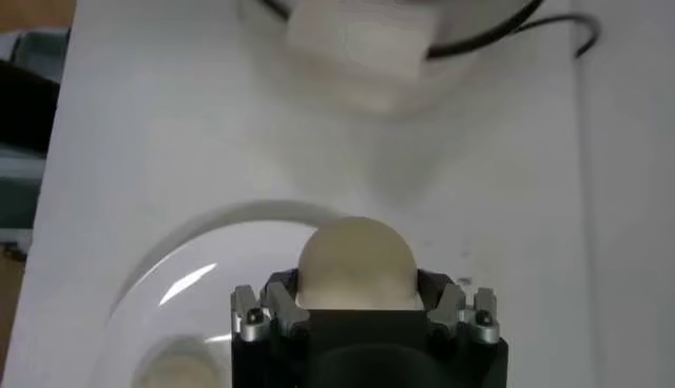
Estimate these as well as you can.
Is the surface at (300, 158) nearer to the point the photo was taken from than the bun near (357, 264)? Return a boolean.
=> False
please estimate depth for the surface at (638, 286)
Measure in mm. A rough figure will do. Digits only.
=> 421
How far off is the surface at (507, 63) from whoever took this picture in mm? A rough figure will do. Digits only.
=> 447
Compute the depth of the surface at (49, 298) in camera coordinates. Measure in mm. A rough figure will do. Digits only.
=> 349
